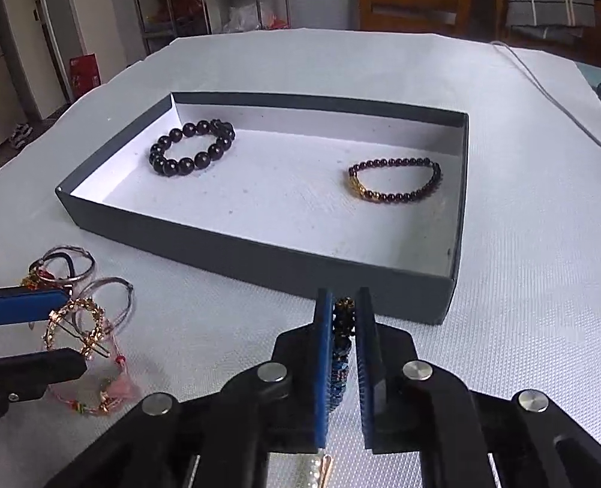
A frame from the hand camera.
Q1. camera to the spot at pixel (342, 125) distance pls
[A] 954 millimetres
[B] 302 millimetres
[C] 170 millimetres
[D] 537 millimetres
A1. B

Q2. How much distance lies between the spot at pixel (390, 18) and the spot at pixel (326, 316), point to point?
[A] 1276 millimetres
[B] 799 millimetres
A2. A

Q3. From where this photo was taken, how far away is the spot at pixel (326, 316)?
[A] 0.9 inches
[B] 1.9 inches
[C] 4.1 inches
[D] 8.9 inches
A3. C

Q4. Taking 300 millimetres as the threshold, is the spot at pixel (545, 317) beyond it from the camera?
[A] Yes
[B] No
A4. B

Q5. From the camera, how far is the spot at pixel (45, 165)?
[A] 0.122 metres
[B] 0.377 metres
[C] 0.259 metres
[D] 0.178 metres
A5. B

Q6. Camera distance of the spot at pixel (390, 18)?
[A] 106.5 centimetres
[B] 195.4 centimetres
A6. A

